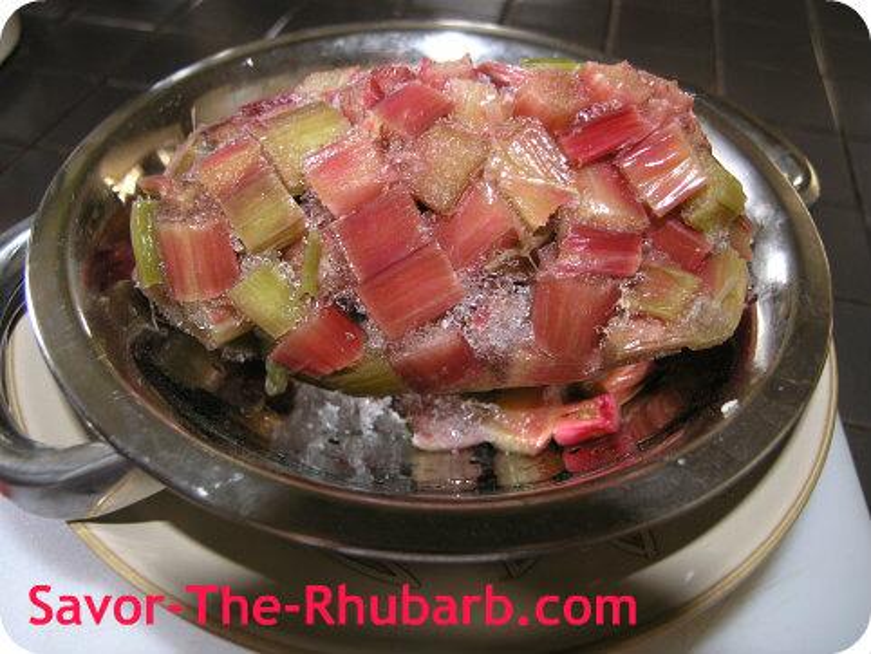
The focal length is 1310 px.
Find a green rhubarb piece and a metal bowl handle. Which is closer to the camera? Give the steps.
Green rhubarb piece: at (145, 242), depth ~ 32.8 cm
Metal bowl handle: at (772, 149), depth ~ 39.8 cm
Comparison: 32.8 < 39.8
Closer: green rhubarb piece
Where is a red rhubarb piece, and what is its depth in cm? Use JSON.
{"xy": [412, 291], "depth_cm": 31.5}
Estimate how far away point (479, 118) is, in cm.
33.2
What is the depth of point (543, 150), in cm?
32.1
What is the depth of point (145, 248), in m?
0.328
